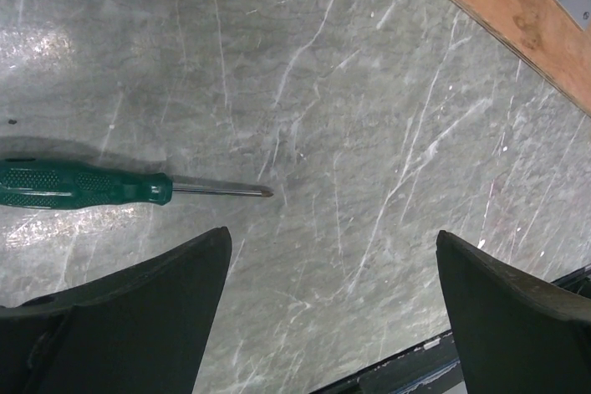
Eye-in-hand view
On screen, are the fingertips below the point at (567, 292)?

No.

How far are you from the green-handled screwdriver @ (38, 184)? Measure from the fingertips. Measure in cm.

Approximately 15.6 cm.

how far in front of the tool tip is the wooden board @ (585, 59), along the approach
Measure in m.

Still 0.319 m.

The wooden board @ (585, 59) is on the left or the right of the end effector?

For the wooden board @ (585, 59), it's right.

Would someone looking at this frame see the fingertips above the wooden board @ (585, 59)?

No.

